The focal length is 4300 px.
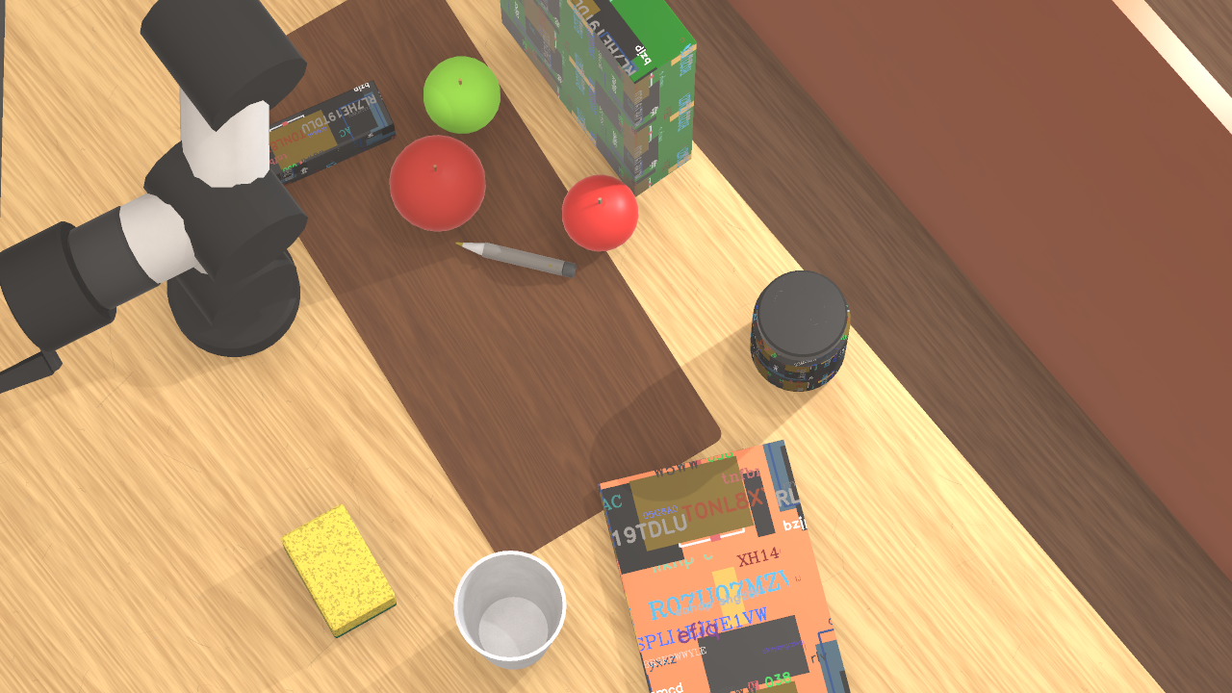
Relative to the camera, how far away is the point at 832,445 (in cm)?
353.0

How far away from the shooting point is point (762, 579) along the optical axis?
3.488 metres

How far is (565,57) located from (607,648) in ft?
1.574

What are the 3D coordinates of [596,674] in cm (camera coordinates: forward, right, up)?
(348.0, -1.6, -26.5)

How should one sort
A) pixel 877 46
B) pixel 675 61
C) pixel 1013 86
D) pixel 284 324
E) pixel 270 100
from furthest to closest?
pixel 877 46 > pixel 1013 86 > pixel 284 324 > pixel 675 61 > pixel 270 100

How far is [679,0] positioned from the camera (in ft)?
14.796

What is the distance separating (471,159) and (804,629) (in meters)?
0.472

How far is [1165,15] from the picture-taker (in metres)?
4.503

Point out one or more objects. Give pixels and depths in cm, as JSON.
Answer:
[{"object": "cup", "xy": [510, 608], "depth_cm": 349.0}, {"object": "jar", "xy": [800, 331], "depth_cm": 344.6}]

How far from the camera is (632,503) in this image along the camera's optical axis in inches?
138.01

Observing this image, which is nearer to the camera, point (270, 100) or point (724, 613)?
point (270, 100)

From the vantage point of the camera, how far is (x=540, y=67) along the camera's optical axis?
3.599 metres

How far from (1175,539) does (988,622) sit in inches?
35.64

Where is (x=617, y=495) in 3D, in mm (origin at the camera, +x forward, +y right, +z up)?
(3507, 1, -121)

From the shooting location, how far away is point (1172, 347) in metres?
3.973

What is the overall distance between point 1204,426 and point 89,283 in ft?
4.413

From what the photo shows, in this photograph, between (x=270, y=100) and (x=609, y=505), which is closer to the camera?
(x=270, y=100)

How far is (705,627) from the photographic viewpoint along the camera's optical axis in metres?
3.478
